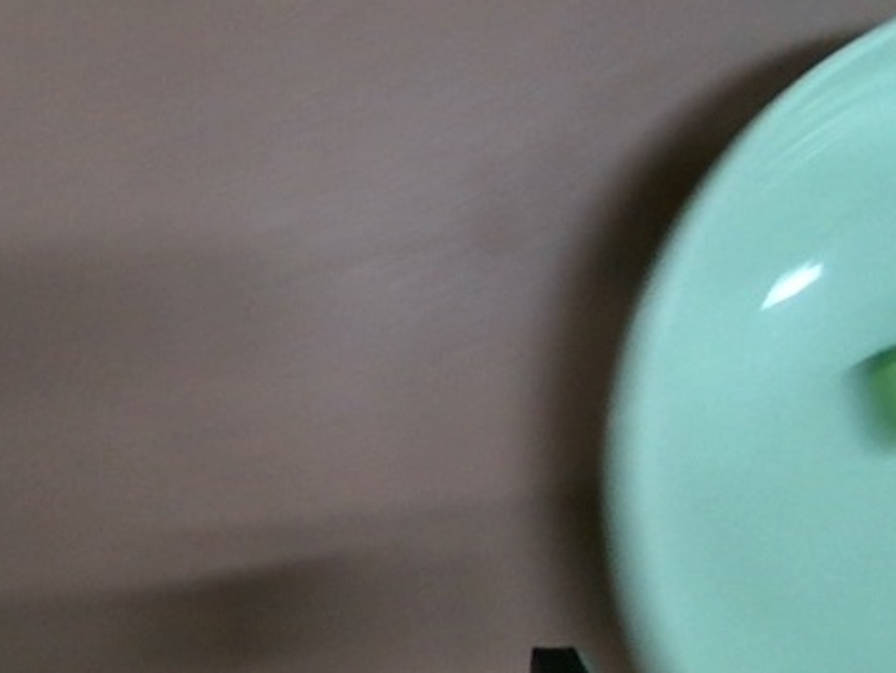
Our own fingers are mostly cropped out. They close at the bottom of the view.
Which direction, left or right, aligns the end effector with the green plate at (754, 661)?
Right.

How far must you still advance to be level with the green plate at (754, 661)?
Around 4.9 centimeters.

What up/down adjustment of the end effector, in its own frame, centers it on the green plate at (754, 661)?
Down: 2.5 centimeters.

